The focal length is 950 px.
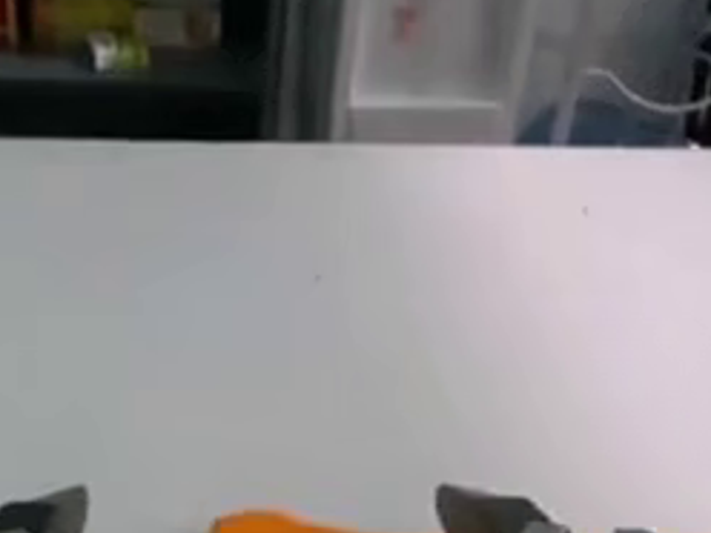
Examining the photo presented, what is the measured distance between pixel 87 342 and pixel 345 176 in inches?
6.47

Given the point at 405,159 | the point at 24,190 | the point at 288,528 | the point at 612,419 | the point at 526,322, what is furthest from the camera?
the point at 405,159

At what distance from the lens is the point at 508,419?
11.83 inches

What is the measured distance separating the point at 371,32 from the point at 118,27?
1.421 feet

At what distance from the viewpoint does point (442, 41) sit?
1.431m

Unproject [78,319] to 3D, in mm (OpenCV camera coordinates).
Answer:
(-96, 18, 317)

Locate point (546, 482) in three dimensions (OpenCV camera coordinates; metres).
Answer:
(0.053, 0.062, 0.279)

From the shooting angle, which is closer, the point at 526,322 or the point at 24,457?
the point at 24,457

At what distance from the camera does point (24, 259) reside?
344 millimetres

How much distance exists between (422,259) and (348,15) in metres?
1.038

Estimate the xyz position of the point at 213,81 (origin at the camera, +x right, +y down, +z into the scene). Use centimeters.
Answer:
(-22.5, -28.9, 147.3)

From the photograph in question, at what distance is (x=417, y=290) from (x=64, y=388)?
0.136m

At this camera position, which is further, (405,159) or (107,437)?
(405,159)

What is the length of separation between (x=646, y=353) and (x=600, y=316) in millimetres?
24

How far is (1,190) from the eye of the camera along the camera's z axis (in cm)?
38.7

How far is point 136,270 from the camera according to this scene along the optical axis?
13.62 inches

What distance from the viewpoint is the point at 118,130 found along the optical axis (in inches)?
65.13

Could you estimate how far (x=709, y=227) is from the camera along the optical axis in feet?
1.406

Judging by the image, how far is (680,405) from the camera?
1.042 feet

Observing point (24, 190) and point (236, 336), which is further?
point (24, 190)

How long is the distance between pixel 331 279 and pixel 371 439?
88 millimetres

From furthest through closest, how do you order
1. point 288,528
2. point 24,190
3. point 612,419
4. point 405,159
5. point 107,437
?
point 405,159 → point 24,190 → point 612,419 → point 107,437 → point 288,528

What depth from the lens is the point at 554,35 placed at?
1792 millimetres
